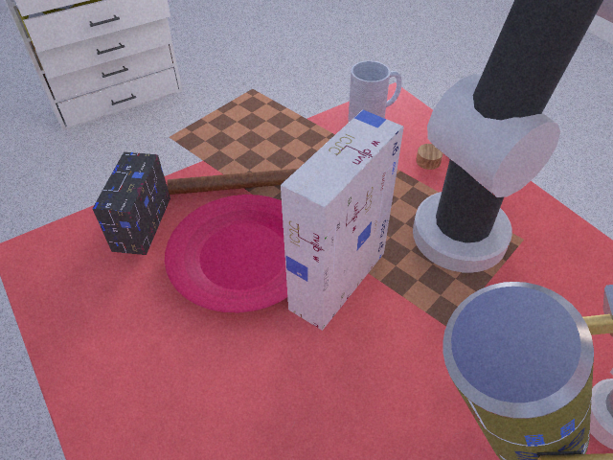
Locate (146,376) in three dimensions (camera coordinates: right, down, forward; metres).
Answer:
(-0.198, 0.180, 0.656)

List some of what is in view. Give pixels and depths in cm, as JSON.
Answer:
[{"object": "can", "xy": [523, 368], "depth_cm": 18.6}, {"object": "box", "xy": [338, 216], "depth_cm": 56.0}, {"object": "plate", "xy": [230, 254], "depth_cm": 77.7}, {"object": "cylinder", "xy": [428, 156], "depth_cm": 89.2}]

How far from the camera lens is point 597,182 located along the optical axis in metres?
2.231

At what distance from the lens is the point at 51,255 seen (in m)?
0.786

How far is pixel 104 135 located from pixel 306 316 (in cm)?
207.8

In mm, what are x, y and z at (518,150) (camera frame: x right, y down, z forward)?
(241, -90, 593)

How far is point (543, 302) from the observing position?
196 millimetres

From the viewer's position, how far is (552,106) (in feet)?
8.513

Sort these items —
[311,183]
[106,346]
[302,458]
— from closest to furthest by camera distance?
[311,183] < [302,458] < [106,346]

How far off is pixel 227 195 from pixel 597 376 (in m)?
0.586

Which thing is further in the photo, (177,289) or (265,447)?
(177,289)

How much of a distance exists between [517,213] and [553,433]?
685mm

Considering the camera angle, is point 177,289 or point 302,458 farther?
point 177,289

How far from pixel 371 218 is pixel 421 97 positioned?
2.164 meters

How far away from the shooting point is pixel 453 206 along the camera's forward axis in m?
0.713

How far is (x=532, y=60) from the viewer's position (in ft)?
1.810

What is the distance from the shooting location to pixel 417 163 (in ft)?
2.995

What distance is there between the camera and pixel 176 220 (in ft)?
2.720
